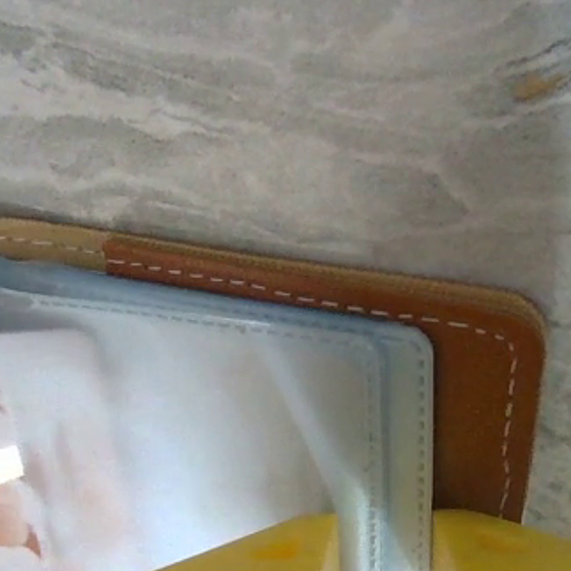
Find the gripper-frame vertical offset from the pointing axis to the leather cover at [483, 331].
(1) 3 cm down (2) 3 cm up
2
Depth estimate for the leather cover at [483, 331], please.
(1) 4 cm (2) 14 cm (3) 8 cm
3
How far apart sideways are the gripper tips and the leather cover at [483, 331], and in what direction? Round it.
1 cm right
